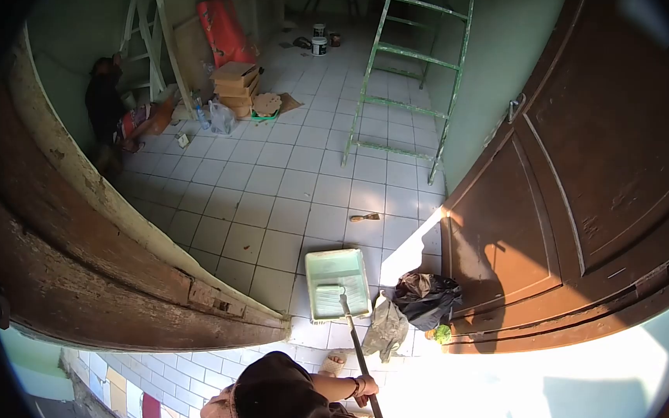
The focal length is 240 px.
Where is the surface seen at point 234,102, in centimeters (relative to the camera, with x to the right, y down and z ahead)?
(-76.6, -80.0, 157.4)

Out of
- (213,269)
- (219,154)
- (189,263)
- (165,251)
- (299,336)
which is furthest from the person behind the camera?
(219,154)

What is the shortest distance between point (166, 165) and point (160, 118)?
20.12 inches

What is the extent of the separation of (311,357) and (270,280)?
0.484m

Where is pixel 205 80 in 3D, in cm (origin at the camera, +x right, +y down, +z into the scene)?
(-103.4, -101.1, 149.9)

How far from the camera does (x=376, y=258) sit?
1.226 m

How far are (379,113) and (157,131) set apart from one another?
1.940m

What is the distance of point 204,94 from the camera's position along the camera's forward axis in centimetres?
155.1

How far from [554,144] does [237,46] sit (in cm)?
208.0

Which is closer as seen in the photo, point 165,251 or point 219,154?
point 165,251

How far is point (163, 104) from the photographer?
1533 mm

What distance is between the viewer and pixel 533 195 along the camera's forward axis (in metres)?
0.581

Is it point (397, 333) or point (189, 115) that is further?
point (189, 115)

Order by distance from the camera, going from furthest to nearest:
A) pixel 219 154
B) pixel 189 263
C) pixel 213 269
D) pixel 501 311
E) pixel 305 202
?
pixel 219 154
pixel 305 202
pixel 213 269
pixel 501 311
pixel 189 263

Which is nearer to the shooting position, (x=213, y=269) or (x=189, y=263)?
(x=189, y=263)

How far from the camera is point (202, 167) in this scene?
1448 millimetres

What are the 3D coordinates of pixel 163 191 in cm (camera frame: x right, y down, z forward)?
(-120.8, -11.2, 137.9)

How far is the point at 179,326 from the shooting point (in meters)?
0.181

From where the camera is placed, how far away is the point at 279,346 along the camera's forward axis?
1.122 metres

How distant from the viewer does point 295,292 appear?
3.715 ft

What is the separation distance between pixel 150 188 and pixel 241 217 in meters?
0.867

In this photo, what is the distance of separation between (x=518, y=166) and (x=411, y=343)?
3.154 feet

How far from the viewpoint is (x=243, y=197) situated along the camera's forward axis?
1.373 m
